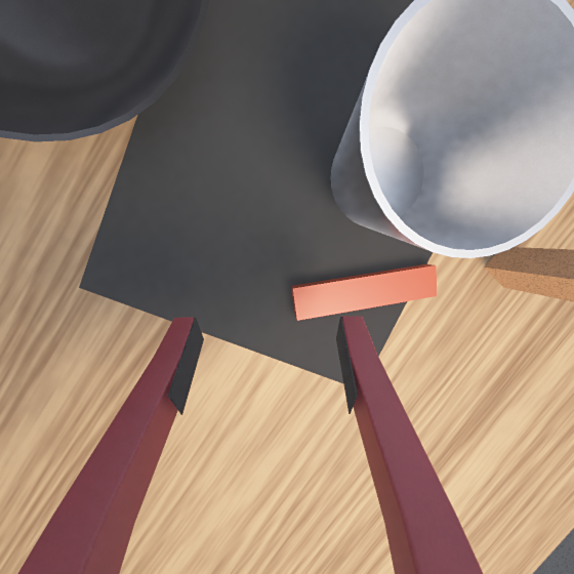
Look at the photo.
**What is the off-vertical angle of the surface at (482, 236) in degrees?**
10

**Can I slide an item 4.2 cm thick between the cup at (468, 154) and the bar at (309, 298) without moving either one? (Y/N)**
N

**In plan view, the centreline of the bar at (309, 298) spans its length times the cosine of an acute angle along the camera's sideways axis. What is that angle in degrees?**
8

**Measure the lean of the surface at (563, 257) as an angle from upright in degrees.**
0

